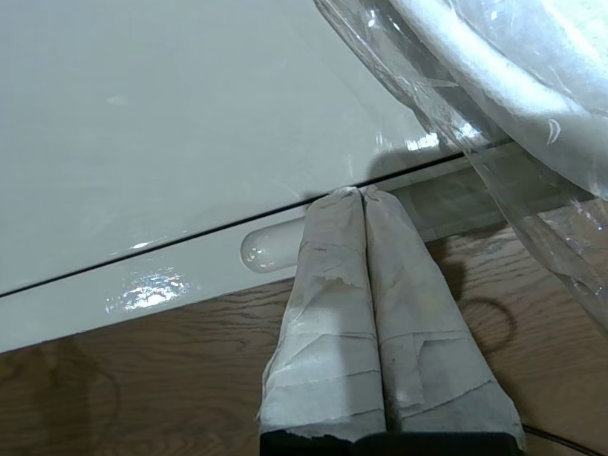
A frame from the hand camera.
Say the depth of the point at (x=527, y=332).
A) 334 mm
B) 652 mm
B)
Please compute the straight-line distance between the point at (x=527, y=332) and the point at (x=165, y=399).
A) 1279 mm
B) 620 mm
B)
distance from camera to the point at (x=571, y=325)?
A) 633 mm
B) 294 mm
A)
